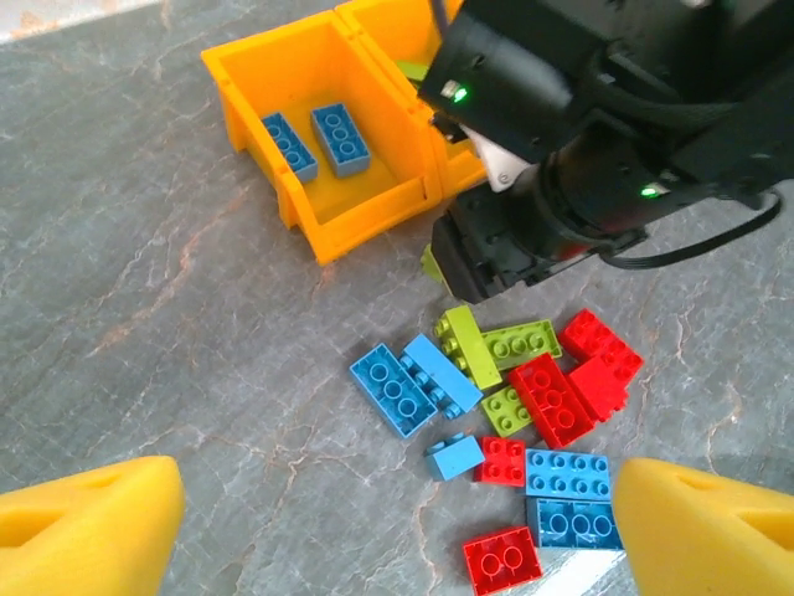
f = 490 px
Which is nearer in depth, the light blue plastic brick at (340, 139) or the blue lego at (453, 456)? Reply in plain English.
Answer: Weighing the light blue plastic brick at (340, 139) against the blue lego at (453, 456) for camera distance, the nearer is the blue lego.
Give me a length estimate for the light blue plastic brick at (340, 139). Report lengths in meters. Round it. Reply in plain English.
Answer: Tip to tip, the light blue plastic brick at (340, 139) measures about 0.07 meters.
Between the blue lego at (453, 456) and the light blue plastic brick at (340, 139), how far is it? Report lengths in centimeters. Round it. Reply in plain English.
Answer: A string stretched from the light blue plastic brick at (340, 139) to the blue lego at (453, 456) would measure 28 centimeters.
